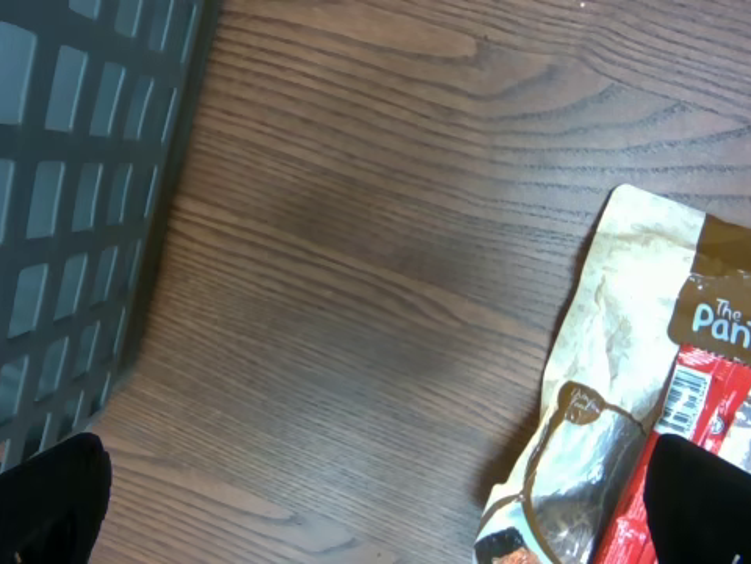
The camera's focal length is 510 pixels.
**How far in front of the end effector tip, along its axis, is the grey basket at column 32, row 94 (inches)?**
3.1 inches.

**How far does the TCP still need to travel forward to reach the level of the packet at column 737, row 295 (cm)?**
13.2 centimeters.

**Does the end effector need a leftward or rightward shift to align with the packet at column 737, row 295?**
Right.

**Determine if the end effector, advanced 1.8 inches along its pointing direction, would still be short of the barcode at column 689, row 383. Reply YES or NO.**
YES.

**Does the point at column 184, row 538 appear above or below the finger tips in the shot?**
Below.

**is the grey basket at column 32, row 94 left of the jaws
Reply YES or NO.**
YES.

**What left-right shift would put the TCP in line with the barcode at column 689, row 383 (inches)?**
5.7 inches right.

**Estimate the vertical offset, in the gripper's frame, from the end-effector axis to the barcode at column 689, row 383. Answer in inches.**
2.7 inches down.

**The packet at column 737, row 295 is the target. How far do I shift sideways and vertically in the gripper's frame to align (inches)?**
6.6 inches right; 1.3 inches down.

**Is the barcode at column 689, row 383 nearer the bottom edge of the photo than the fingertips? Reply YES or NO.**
NO.

